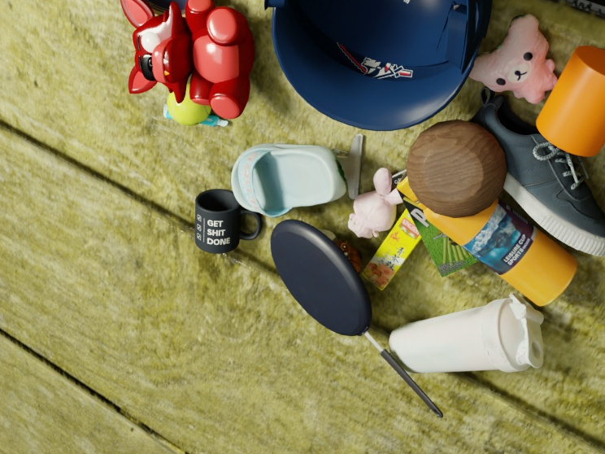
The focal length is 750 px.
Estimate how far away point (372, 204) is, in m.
1.007
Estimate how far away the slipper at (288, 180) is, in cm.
106.1
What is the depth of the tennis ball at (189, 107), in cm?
111.7
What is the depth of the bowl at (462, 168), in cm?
85.6
